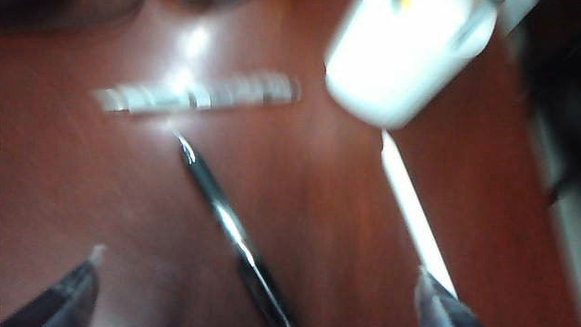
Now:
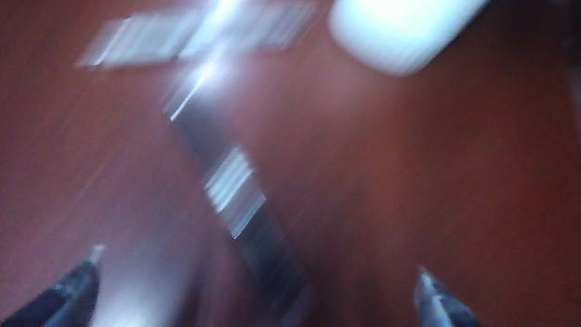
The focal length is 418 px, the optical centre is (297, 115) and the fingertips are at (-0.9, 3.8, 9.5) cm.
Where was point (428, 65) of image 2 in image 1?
[410, 121]
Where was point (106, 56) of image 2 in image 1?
[129, 103]
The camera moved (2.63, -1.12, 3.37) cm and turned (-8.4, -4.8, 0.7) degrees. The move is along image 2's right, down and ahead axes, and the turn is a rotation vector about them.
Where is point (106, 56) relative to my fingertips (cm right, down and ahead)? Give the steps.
Same point in image 1: (129, 103)
Lens distortion: small
Without the rotation = (129, 103) rotated by (8.4, 4.8, -0.7) degrees = (166, 44)
Parallax in x = 166 - 106 = 60 px
Pixels from centre = 166 - 297 = -131 px
Depth = (focal length * move right - pixels from centre * move ahead) / parallax = (418 * 2.63 - (-131) * 3.37) / 60 = (1099.34 - (-441.47)) / 60 = 1540.81 / 60 = 25.7 cm
Right of the camera = (x - centre x) * depth / focal length = (106 - 297) * 25.7 / 418 = -11.7 cm
Down from the camera = (y - centre y) * depth / focal length = (56 - 115) * 25.7 / 418 = -3.6 cm
From the fingertips = (right, down, depth) - fingertips = (-11.7, -3.6, 25.7) - (-0.9, 3.8, 9.5) = (-10.8, -7.4, 16.2) cm
Is that point where the fingertips would close? no
